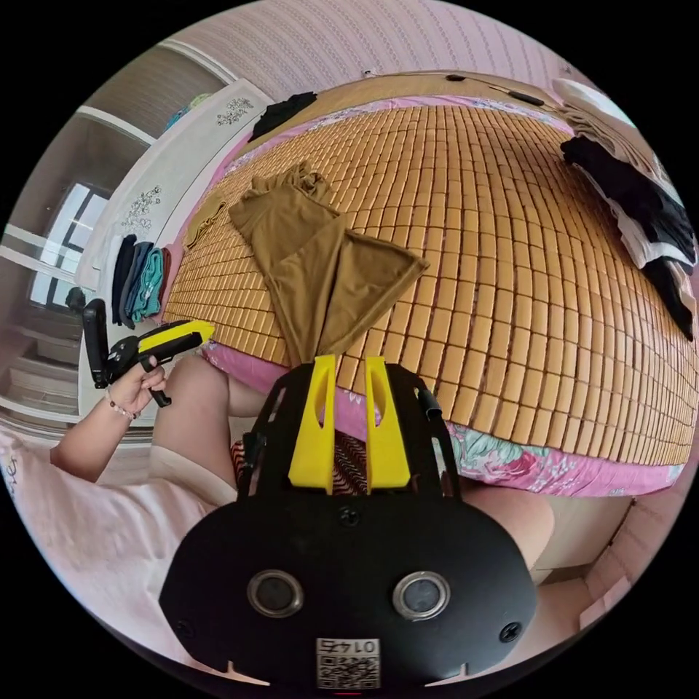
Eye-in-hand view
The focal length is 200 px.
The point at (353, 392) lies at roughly 25 cm from the camera.
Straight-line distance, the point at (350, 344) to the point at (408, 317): 8 cm.
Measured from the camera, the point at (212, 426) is 34 cm away.
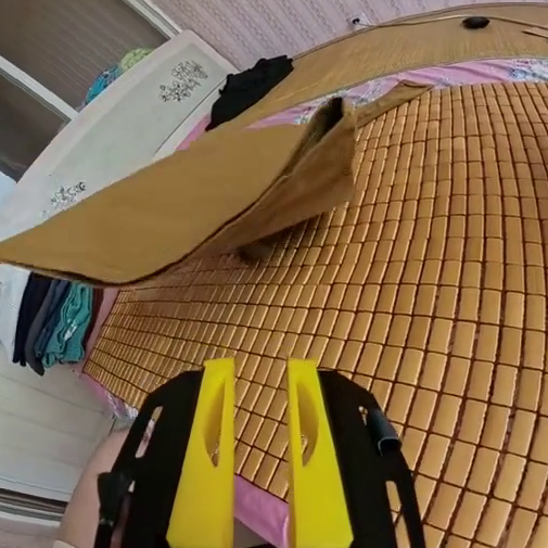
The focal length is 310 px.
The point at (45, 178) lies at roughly 106 cm from the camera.
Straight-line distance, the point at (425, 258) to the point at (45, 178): 138 cm.
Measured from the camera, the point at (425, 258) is 34 cm away.
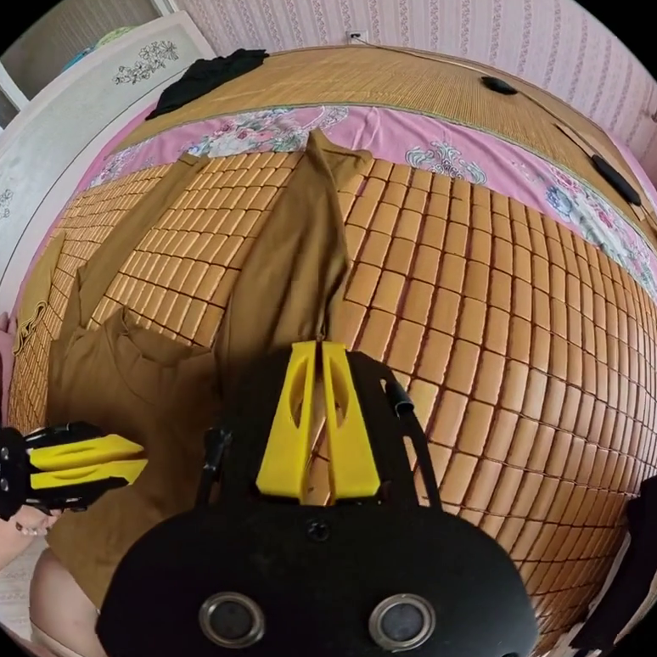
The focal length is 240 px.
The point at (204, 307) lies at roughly 20 cm from the camera.
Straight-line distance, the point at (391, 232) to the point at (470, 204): 10 cm.
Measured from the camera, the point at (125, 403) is 18 cm away.
